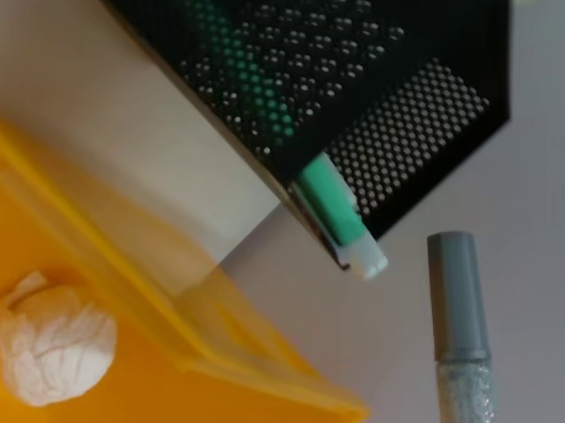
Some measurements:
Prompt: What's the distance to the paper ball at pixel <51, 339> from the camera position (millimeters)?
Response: 298 mm

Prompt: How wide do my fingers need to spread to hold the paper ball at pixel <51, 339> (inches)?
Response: 2.0 in

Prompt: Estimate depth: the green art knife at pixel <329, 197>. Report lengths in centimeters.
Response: 21.6 cm

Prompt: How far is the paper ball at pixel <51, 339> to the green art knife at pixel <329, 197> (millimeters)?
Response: 147 mm

